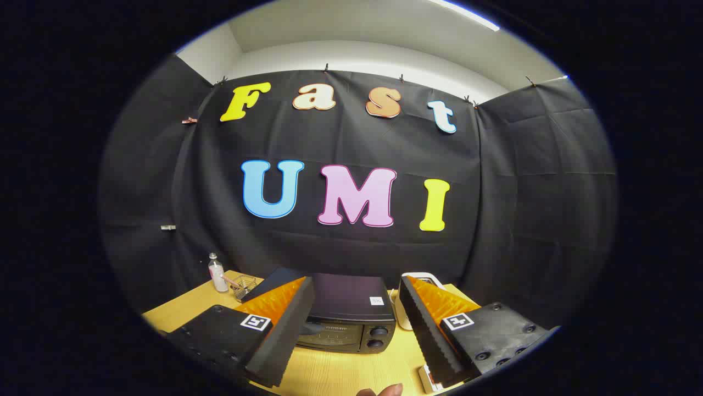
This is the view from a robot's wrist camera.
Query: is the camera less than 19 cm away from the dark toaster oven located at 348,313
Answer yes or no.
Result: No.
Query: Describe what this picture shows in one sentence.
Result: A fisheye view past two gripper fingers shows a dark toaster oven on a wooden table, with black curtains behind it bearing colourful letters that spell "Fast UMI".
Query: For this image, determine the depth of the surface at 341,240. Measure in centimeters.
Result: 80.3 cm.
Query: What is the distance between the camera and the surface at 419,165? Measure in centimeters.
Result: 85.9 cm.
Query: Depth to the surface at 464,292, please. Measure in centimeters.
Result: 86.1 cm.
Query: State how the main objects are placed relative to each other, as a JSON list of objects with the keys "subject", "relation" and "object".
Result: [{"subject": "toaster oven", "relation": "on", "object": "wooden table"}, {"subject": "bottle", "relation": "on", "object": "wooden table"}, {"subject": "colourful letters", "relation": "on", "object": "black curtain"}]
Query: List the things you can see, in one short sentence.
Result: I can see a toaster oven, a bottle, a wooden table, colourful letters, black curtains, a ceiling light, two gripper fingers with printed markers, and part of a person's hand.
